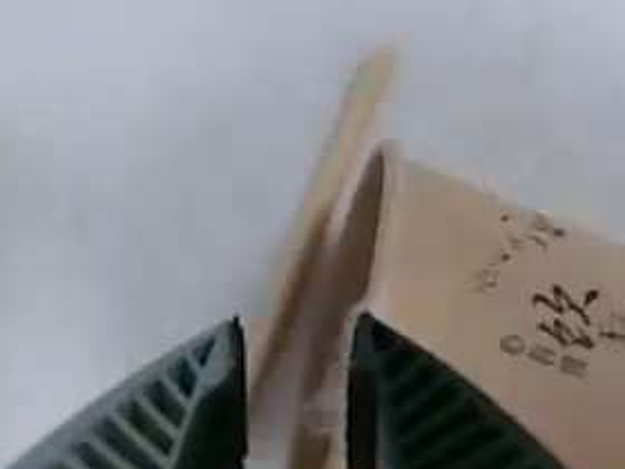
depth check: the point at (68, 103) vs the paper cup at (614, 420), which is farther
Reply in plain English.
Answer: Between the point at (68, 103) and the paper cup at (614, 420), the one lying at greater depth is the point at (68, 103).
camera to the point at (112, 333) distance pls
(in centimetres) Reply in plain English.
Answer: The range from the camera to the point at (112, 333) is 22.6 centimetres.
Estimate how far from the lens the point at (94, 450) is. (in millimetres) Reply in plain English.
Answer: The estimated depth of the point at (94, 450) from the camera is 105 millimetres.
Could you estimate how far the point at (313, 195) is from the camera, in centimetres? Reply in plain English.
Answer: From the viewpoint of this photo, the point at (313, 195) is 22.2 centimetres away.
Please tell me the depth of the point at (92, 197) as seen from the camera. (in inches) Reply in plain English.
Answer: From the lens, the point at (92, 197) is about 8.9 inches away.
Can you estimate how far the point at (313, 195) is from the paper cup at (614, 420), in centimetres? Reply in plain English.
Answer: The estimated distance from the point at (313, 195) to the paper cup at (614, 420) is 8.2 centimetres.
